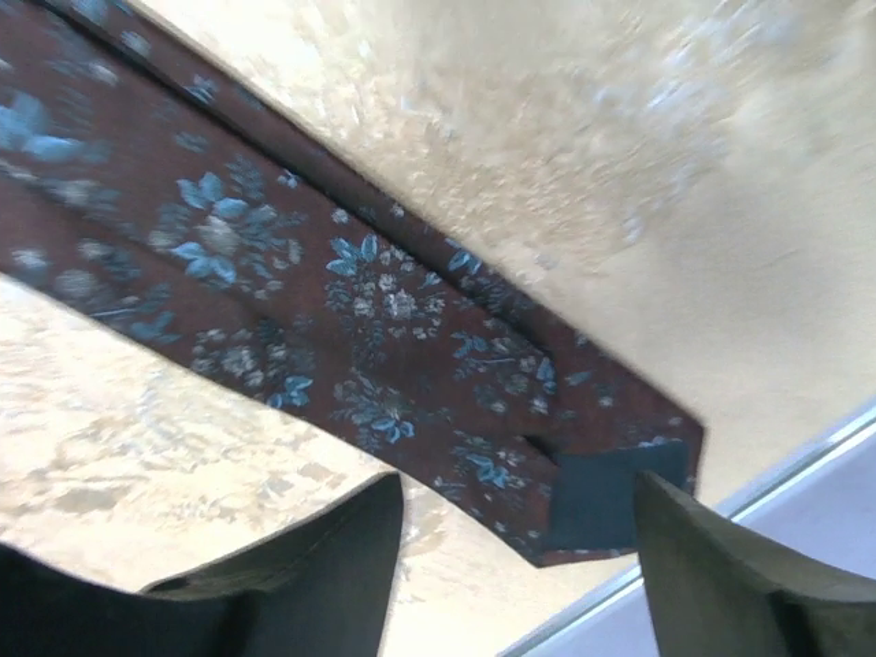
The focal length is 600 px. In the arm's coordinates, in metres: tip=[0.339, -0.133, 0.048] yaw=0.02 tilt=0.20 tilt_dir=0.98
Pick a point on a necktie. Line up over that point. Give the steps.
Necktie: pixel (134, 188)
Going straight down, the gripper lands at: (502, 391)
Offset right in the picture ≈ -0.086 m
Offset up in the picture ≈ 0.063 m
Picture right, in the arm's axes = (cos(yaw), sin(yaw)) = (cos(0.02), sin(0.02)) = (1.000, 0.020)
Picture up, in the arm's axes = (-sin(yaw), cos(yaw)) = (-0.020, 1.000)
Move = offset right × picture right + offset up × picture up = -0.086 × (1.000, 0.020) + 0.063 × (-0.020, 1.000) = (-0.087, 0.061) m
Target = tip + move = (0.339, -0.133) + (-0.087, 0.061) = (0.252, -0.072) m
Distance to move = √((-0.087)² + 0.061²) = 0.106 m
Lined up before the move (within 0.02 m)? 0.106 ≥ 0.02, so no
